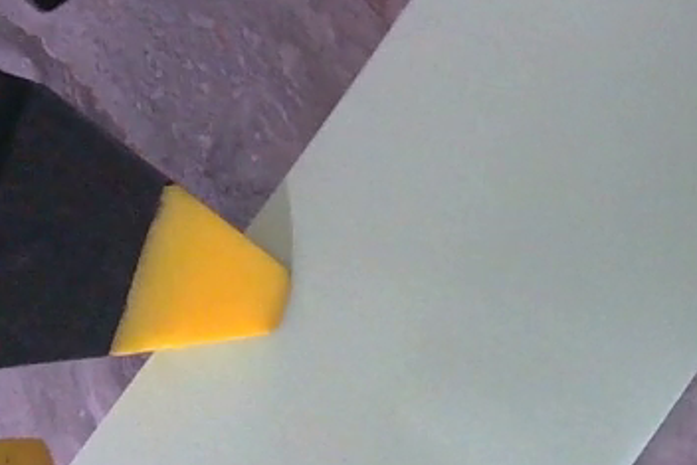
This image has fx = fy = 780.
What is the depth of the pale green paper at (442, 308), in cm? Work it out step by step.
Actual size ≈ 11.1 cm
Edges: (284, 195), (639, 450)
Size in pixels = sqrt((639 - 284)^2 + (450 - 195)^2) = 437 px
Depth = focal length * actual size / size in pixels = 780 * 11.1 / 437 = 19.8 cm
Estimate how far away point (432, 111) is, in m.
0.200
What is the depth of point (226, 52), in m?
0.250
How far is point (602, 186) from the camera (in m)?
0.175
